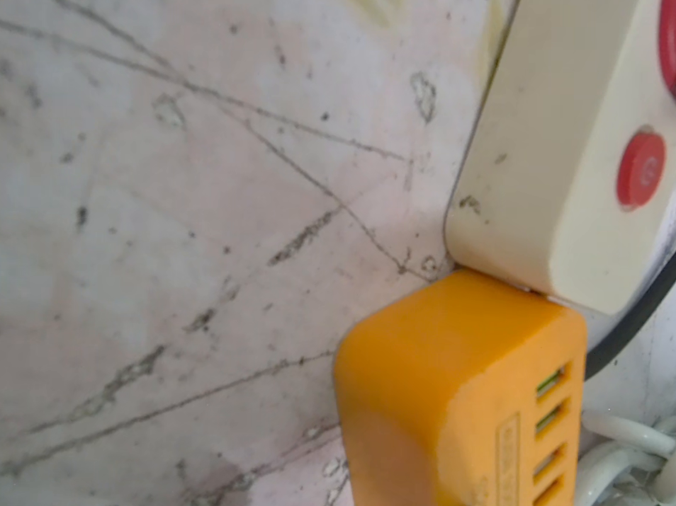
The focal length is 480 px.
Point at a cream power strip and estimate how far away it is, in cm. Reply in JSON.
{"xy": [584, 131], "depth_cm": 9.3}
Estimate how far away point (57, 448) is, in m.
0.07
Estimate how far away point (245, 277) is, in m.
0.09
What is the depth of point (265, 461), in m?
0.10
